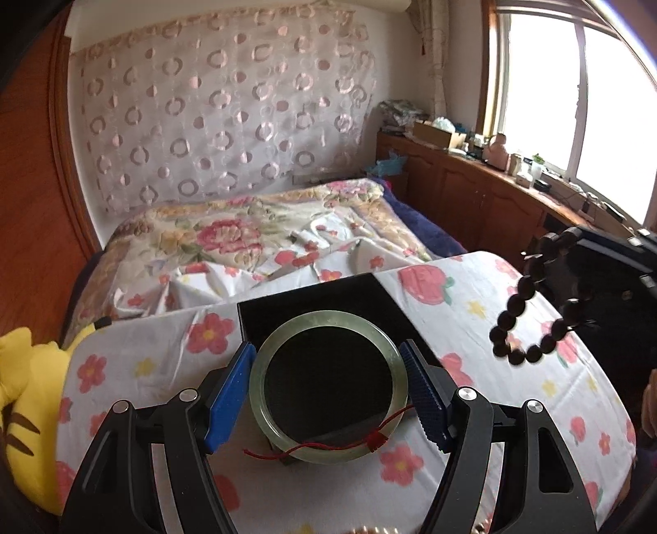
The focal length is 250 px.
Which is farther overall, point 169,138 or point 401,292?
point 169,138

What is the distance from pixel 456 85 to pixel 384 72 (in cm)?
60.8

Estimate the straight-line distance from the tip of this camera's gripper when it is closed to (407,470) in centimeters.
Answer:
13.0

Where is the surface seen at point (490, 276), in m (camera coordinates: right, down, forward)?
(0.252, -0.005, 0.335)

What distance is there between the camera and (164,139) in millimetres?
1309

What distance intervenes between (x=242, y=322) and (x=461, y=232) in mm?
1567

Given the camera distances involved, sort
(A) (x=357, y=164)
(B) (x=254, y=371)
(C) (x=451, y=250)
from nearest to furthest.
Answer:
(B) (x=254, y=371) < (C) (x=451, y=250) < (A) (x=357, y=164)

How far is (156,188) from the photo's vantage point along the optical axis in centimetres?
149.4

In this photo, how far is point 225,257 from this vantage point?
2.614ft

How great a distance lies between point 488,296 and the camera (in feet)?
0.98

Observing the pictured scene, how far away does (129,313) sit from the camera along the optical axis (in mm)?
499

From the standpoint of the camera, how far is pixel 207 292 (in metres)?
0.59

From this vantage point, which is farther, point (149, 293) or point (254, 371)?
point (149, 293)

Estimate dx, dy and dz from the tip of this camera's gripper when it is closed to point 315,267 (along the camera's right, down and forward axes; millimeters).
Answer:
(-28, -62, 431)

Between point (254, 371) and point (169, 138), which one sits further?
point (169, 138)

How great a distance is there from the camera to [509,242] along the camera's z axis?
1093 mm

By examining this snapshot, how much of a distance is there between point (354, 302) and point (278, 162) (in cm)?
185.5

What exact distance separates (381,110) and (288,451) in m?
2.30

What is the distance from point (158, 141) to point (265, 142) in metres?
0.81

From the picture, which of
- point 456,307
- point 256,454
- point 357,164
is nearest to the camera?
point 256,454

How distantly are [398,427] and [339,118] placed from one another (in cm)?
204.8

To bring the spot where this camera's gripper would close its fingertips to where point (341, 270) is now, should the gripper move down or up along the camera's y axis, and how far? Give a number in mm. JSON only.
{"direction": "up", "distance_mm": 54}

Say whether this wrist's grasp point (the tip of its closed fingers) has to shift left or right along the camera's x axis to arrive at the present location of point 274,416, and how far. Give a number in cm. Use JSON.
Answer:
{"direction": "left", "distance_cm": 2.5}

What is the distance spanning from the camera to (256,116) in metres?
1.50

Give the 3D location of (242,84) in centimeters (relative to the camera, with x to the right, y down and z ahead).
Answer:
(-59.3, -135.6, 129.8)

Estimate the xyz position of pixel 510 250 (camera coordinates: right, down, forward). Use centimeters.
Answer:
(98.6, -15.5, 110.0)

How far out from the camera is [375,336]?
11.3cm
